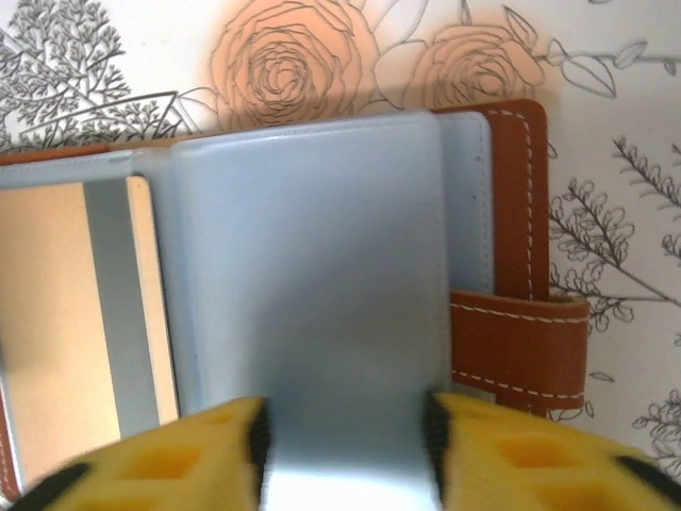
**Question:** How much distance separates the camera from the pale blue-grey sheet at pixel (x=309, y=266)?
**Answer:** Its depth is about 84mm.

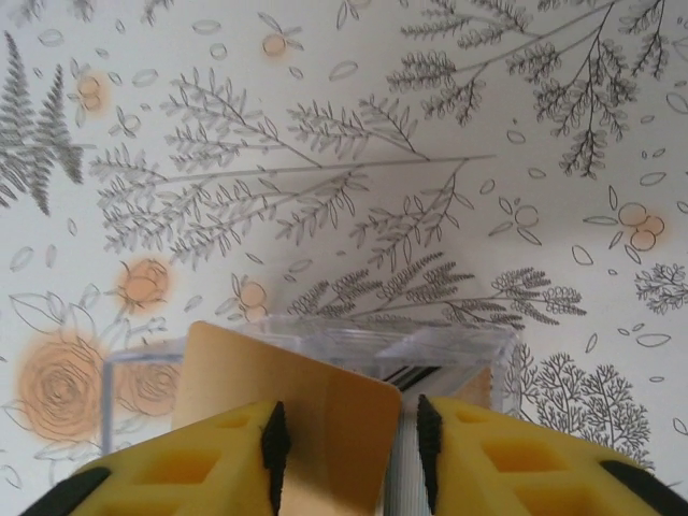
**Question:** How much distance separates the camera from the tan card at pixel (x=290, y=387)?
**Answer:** Its depth is about 94mm.

